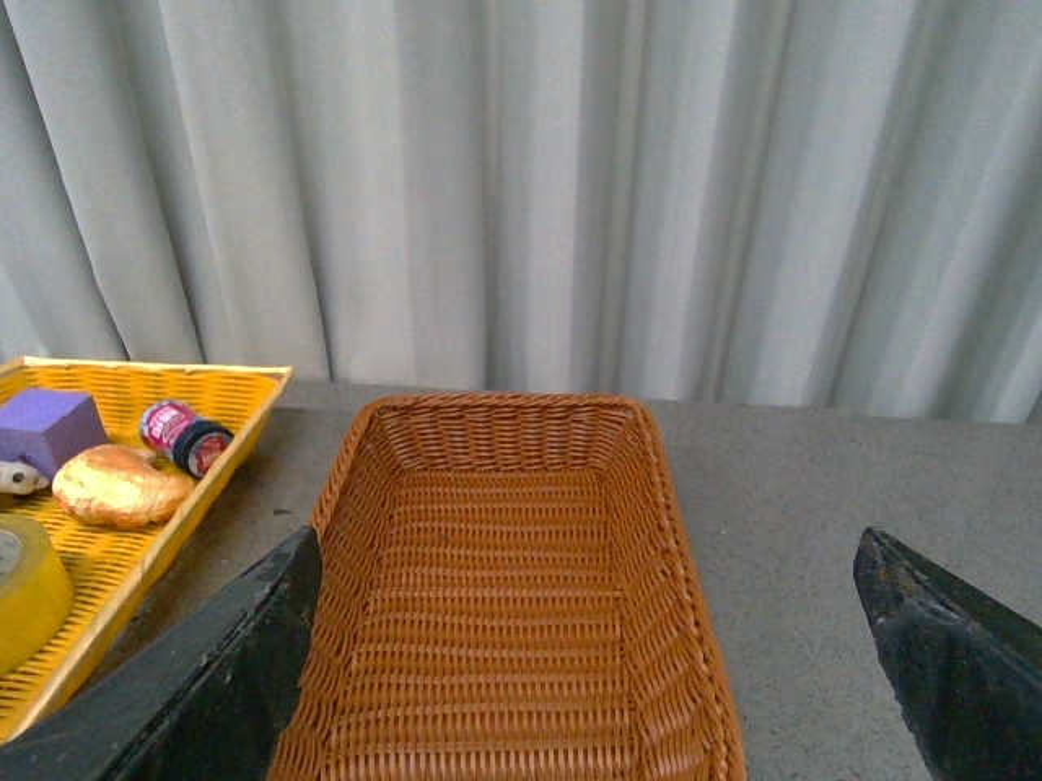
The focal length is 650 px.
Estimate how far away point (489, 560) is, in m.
0.467
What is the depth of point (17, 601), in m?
0.390
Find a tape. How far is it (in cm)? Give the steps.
Location: (35, 578)
Edges: (36, 523), (36, 651)
Size in the image = 651 - 523 = 128 px
Actual size ≈ 8.5 cm
Depth = focal length * actual size / size in the image = 650 * 8.5 / 128 = 43.2 cm
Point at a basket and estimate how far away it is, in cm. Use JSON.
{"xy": [512, 617], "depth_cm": 42.2}
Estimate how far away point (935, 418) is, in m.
0.667
